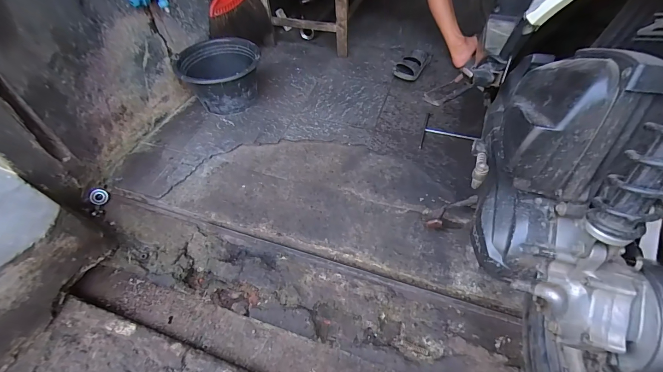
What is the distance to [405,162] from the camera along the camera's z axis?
38.57 inches

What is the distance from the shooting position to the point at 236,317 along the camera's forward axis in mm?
785

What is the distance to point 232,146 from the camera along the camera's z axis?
104.2 cm

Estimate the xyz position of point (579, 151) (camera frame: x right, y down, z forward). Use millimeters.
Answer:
(288, -40, 357)

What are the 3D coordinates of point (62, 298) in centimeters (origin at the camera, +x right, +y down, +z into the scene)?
(-65.6, 27.4, 75.0)

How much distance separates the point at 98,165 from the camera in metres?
0.95

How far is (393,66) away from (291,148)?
654mm

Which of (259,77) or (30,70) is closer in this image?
(30,70)

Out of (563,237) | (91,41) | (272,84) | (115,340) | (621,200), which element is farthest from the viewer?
(272,84)

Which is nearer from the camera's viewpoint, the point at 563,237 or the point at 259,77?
the point at 563,237

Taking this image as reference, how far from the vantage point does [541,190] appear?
413 millimetres

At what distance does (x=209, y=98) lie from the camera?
1.05 m

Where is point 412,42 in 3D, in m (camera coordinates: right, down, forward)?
(0.392, -0.698, 1.489)

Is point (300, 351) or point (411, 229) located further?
point (411, 229)

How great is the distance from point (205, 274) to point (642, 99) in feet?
2.97

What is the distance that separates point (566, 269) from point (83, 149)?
1.16 m

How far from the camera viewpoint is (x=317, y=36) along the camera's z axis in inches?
58.98

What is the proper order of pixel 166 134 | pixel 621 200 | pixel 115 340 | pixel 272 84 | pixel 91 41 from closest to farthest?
pixel 621 200 → pixel 115 340 → pixel 91 41 → pixel 166 134 → pixel 272 84

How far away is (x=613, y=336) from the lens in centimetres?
36.3

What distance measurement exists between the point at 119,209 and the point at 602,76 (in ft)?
3.65

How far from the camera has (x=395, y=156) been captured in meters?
1.00

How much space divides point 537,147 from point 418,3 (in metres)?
1.81

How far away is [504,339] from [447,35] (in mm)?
1112
